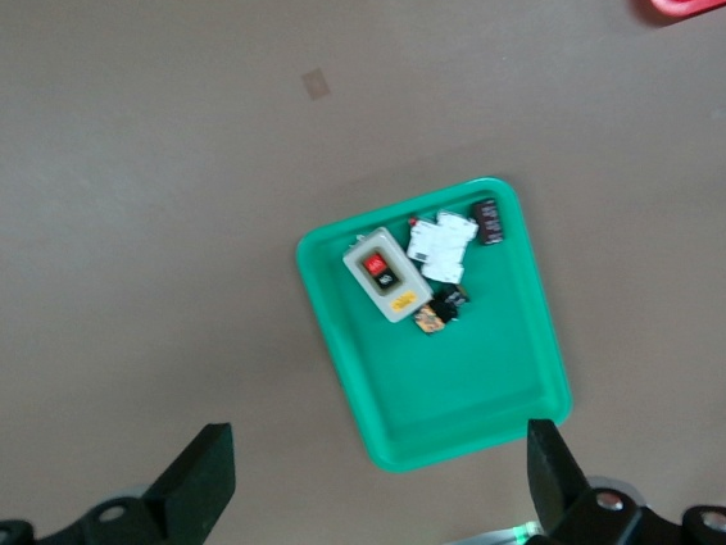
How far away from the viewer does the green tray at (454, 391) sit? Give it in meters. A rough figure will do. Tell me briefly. The z-distance from the camera to the green tray at (454, 391) is 0.64 m.
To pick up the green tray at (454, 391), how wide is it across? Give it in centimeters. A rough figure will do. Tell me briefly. The span of the green tray at (454, 391) from edge to edge is 27 cm.
